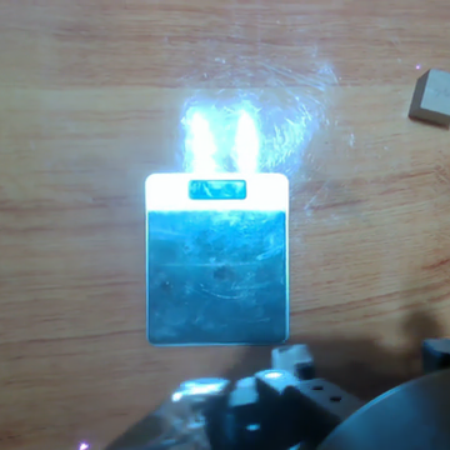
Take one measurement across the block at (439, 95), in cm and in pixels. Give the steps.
Real size ≈ 3.6 cm
Edge pixels: (432, 121), (446, 72)
Apparent size = √((446 − 432)² + (121 − 72)²) = 51 px
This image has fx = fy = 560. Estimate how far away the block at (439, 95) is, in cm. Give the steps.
Distance = focal length × real size / apparent size = 560 × 3.6 / 51 = 39.5 cm
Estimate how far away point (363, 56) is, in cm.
43.2
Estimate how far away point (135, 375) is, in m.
0.422
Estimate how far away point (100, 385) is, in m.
0.421
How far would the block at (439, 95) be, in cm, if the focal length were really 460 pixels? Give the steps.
Distance = focal length × real size / apparent size = 460 × 3.6 / 51 = 32.5 cm
